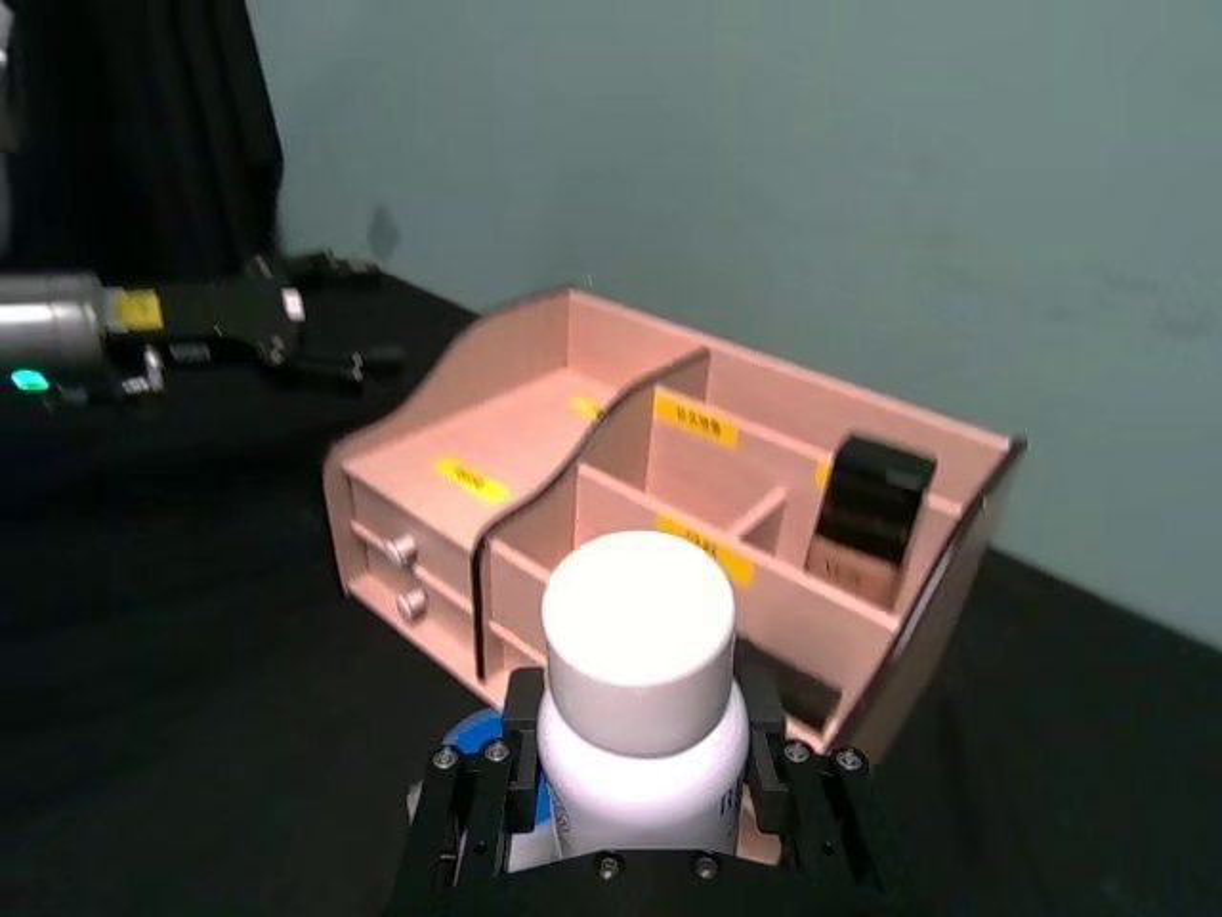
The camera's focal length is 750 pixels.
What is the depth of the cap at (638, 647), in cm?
13.1
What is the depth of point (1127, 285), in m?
0.409
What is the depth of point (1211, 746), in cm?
36.3
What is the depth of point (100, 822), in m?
0.301
